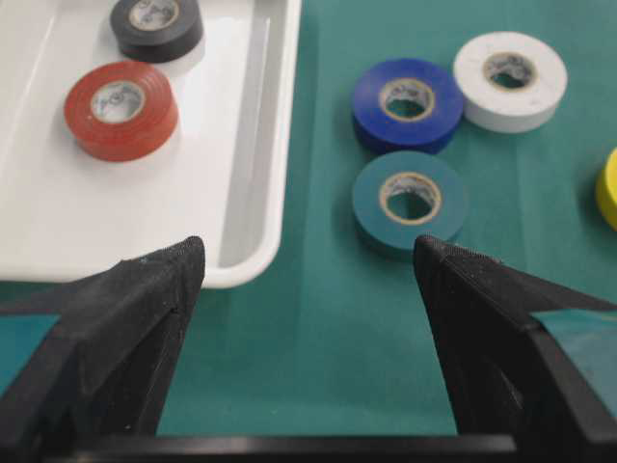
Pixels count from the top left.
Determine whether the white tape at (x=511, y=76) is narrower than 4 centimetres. No.
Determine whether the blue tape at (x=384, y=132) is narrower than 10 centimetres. Yes.
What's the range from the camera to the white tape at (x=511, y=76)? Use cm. 44.0 centimetres.
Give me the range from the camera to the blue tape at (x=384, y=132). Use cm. 39.9 centimetres.
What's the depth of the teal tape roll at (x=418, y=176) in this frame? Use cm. 38.3 centimetres.
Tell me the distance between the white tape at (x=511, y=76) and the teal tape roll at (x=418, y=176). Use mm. 123 millimetres.
